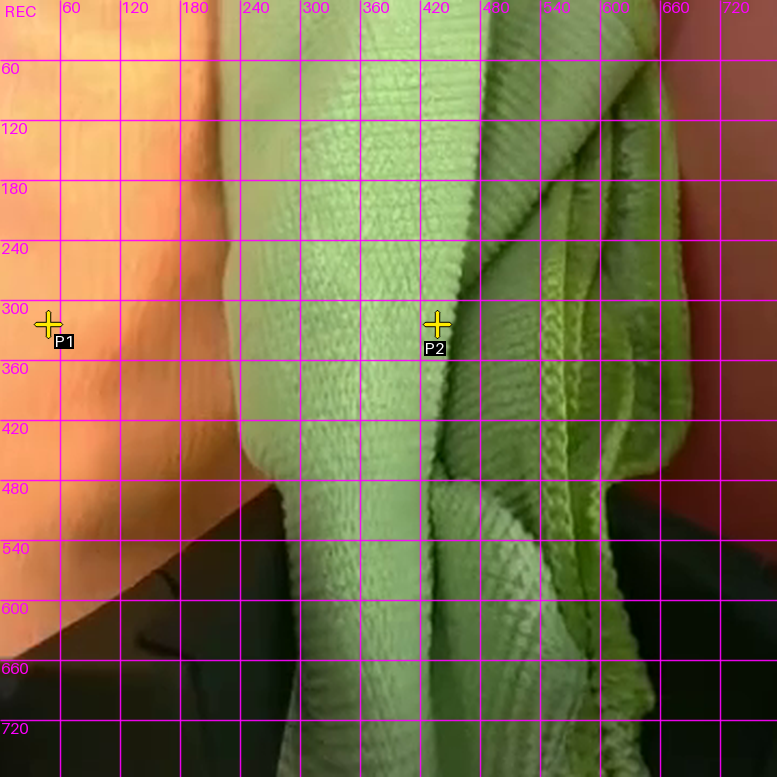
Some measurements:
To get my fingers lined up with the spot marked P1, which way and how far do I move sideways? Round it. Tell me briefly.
6 centimeters left, more or less.
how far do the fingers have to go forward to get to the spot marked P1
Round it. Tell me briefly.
About 1 centimeter along the axis.
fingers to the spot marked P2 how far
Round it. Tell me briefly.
The fingertips are 3 centimeters from the spot marked P2.
